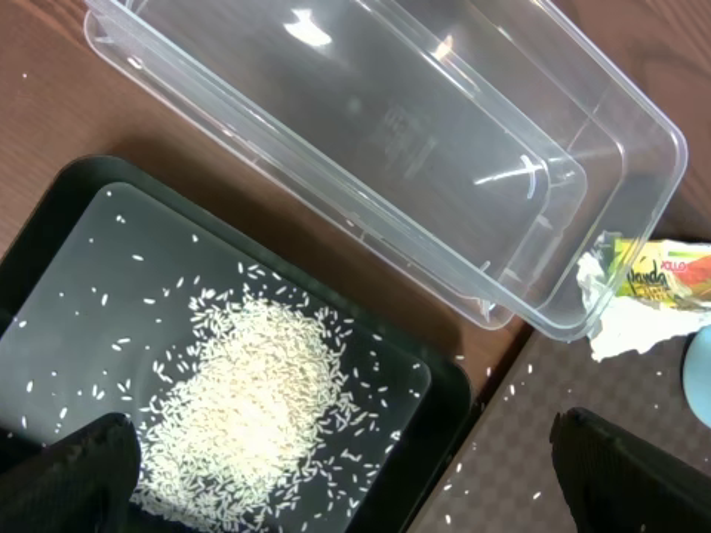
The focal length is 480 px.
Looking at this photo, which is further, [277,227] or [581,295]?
[277,227]

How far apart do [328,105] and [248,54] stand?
5.8cm

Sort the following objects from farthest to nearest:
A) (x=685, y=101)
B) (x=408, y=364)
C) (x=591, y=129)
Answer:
(x=685, y=101)
(x=408, y=364)
(x=591, y=129)

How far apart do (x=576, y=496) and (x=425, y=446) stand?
0.858ft

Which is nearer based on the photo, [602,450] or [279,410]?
[602,450]

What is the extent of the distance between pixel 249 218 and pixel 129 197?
71 millimetres

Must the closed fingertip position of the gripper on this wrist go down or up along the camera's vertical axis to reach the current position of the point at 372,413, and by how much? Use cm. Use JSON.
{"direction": "down", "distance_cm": 6.6}

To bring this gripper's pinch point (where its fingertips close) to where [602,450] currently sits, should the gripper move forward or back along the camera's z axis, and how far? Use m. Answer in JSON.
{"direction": "back", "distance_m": 0.020}

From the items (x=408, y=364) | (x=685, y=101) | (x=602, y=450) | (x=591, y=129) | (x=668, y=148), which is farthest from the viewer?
(x=685, y=101)

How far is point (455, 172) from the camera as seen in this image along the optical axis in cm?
33.2

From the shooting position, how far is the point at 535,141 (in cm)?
34.2

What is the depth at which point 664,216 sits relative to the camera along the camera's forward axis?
1.274 feet

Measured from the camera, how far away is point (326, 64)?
30.5 cm

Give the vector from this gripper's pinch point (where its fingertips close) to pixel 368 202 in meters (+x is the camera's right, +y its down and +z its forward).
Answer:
(0.010, -0.064, 0.130)

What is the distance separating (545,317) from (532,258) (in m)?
0.12

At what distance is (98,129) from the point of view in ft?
0.90

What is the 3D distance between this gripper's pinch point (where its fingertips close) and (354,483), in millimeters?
258

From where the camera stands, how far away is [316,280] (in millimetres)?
310

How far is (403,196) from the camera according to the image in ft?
1.06

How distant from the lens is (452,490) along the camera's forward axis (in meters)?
0.35

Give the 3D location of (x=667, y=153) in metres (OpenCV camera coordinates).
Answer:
(0.168, -0.061, 0.262)

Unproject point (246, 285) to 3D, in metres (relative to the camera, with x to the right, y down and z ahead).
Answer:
(-0.068, 0.012, 0.299)

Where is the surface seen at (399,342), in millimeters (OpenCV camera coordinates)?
(29, 52, 329)

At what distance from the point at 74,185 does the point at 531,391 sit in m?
0.33

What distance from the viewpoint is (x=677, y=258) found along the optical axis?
37.3 centimetres

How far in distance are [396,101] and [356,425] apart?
0.715 feet
